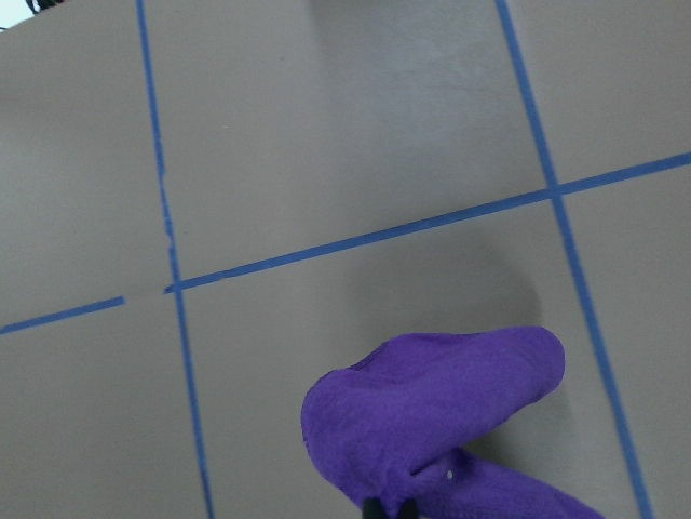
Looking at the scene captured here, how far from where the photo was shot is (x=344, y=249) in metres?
0.502

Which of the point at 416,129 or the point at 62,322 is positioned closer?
the point at 416,129

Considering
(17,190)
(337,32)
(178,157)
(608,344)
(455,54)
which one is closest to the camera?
(608,344)

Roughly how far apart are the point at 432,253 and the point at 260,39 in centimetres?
30.9

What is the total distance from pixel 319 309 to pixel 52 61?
1.605 ft

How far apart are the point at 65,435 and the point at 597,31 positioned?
701 mm

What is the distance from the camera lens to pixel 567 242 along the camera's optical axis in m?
0.444

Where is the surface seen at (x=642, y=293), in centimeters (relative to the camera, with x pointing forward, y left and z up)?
(42.4, -25.2, -3.0)

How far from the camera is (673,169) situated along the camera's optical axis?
427 millimetres

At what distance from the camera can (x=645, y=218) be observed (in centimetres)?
42.9

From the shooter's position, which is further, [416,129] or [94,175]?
[94,175]

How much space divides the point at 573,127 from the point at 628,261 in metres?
0.129

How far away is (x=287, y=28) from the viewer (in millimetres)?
549

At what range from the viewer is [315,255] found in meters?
0.511

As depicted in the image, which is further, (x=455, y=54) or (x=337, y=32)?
(x=337, y=32)

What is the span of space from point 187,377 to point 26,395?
22.5 centimetres

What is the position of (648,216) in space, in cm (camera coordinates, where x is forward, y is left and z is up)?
(42.8, -25.9, 3.5)

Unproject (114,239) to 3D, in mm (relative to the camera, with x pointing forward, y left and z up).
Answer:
(585, 272, 22)

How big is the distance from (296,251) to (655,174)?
13.27 inches

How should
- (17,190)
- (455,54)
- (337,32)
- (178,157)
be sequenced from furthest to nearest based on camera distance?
(17,190)
(178,157)
(337,32)
(455,54)

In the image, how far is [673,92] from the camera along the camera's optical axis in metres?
0.432

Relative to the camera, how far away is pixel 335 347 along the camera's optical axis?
495 millimetres

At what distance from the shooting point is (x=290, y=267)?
20.37 inches
